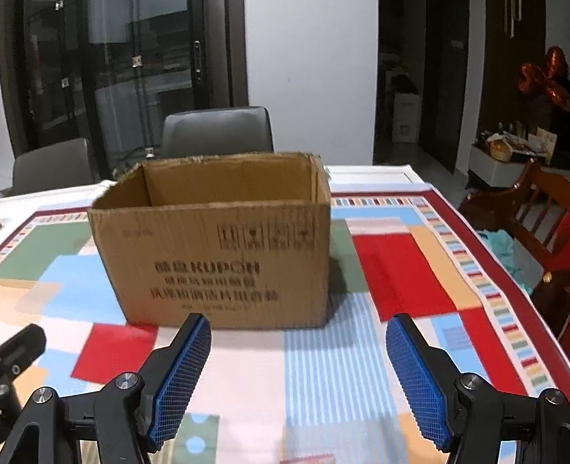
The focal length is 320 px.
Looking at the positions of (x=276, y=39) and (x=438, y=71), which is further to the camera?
(x=438, y=71)

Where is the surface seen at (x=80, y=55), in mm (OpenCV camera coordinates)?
(-1144, -967, 1278)

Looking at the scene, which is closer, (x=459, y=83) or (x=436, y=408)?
(x=436, y=408)

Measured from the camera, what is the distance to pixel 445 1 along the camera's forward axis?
7.178 ft

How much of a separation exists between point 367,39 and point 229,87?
0.682 metres

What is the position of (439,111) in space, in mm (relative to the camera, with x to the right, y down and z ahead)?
(1585, -1256, 2829)

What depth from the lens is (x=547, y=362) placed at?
24.2 centimetres

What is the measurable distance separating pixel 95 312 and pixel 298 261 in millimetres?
286

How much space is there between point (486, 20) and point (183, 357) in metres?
2.711

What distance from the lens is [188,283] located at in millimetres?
295

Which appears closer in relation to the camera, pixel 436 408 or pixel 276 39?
pixel 436 408

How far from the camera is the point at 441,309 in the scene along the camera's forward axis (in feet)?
1.106

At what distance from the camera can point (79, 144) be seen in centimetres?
82.8

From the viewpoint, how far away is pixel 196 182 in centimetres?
39.5

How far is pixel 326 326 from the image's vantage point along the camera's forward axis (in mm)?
330

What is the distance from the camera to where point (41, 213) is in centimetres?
63.4

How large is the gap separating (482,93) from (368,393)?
253.4 centimetres

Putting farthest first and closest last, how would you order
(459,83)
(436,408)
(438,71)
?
(438,71), (459,83), (436,408)

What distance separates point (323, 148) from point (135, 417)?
1.500m

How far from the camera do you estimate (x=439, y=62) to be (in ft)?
8.736

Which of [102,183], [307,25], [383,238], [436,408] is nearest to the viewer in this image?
[436,408]

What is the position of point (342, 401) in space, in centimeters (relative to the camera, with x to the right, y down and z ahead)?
(5.1, 15.3, 25.5)

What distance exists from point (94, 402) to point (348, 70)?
1479 millimetres
